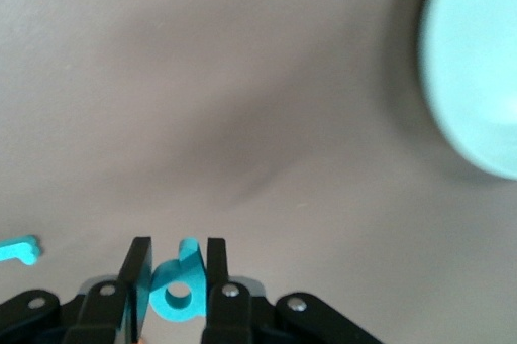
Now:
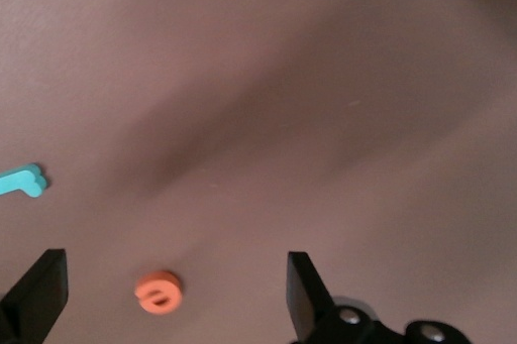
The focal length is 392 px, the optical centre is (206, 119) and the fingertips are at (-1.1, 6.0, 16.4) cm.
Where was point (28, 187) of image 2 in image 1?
[24, 256]
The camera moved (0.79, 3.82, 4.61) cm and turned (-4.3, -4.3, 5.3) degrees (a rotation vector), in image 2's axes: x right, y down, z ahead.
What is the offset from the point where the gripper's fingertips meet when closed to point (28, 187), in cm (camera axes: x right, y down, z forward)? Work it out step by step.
Match in image 1: (24, 256)
Lens distortion: small
Corrected for the turn = (24, 256) rotated by (4.3, 4.3, -5.3) degrees = (74, 234)
Shift in y = 234 - 187 = 47 px
Pixels from centre = 234 - 119 = 115 px
Depth = (focal length × move down - pixels from centre × move ahead) / shift = (392 × 3.82 - 115 × 4.61) / 47 = (1497.44 - 530.15) / 47 = 967.29 / 47 = 20.6 cm
Right of the camera = (x - centre x) × depth / focal length = (28 - 206) × 20.6 / 392 = -9.4 cm
Down from the camera = (y - centre y) × depth / focal length = (187 - 119) × 20.6 / 392 = 3.6 cm
From the fingertips = (right, down, depth) - fingertips = (-9.4, 3.6, 20.6) - (-1.1, 6.0, 16.4) = (-8.3, -2.4, 4.2) cm
Between the fingers? no
